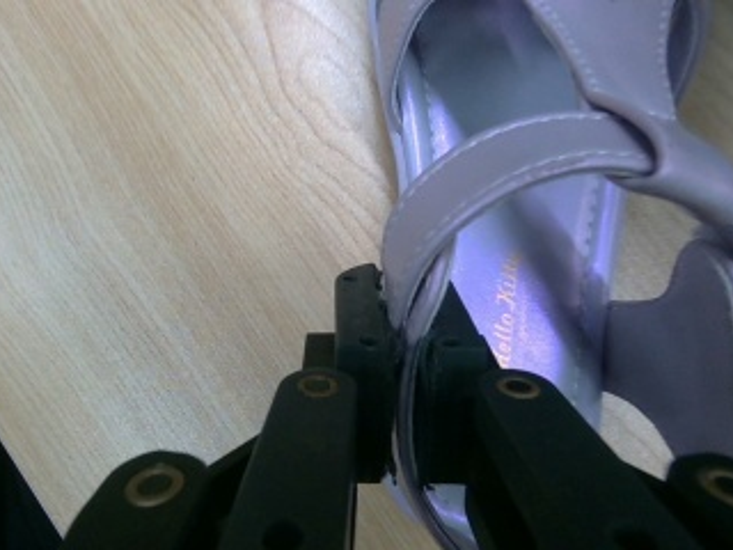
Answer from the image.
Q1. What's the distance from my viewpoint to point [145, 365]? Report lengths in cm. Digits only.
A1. 13.9

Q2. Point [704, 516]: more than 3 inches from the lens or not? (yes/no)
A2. No

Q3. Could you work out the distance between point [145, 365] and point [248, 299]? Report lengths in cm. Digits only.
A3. 3.5

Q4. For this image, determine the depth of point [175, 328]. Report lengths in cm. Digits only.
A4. 13.9

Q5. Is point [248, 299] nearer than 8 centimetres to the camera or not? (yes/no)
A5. No

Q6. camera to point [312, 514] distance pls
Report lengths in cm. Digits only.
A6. 5.0

